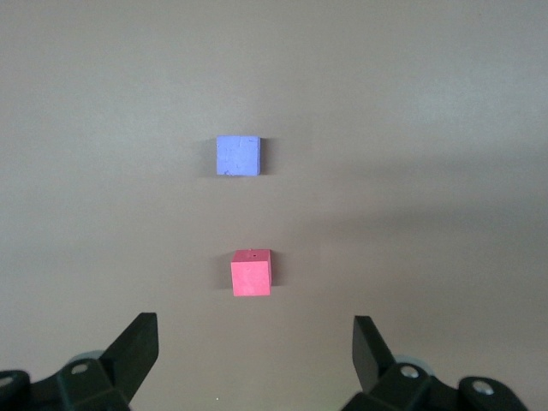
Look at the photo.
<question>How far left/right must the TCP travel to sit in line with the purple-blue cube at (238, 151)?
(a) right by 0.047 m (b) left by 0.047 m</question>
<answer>(b)</answer>
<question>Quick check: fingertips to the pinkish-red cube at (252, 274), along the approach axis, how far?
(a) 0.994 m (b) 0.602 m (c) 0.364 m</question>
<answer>(c)</answer>
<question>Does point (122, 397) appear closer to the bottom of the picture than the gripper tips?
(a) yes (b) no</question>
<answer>(a)</answer>
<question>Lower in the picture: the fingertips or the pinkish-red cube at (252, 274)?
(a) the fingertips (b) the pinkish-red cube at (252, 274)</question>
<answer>(a)</answer>
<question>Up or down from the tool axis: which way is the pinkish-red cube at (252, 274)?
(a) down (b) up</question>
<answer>(a)</answer>
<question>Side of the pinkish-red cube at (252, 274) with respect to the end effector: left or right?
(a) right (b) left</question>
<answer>(b)</answer>
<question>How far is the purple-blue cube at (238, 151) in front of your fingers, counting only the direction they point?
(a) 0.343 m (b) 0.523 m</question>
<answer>(a)</answer>
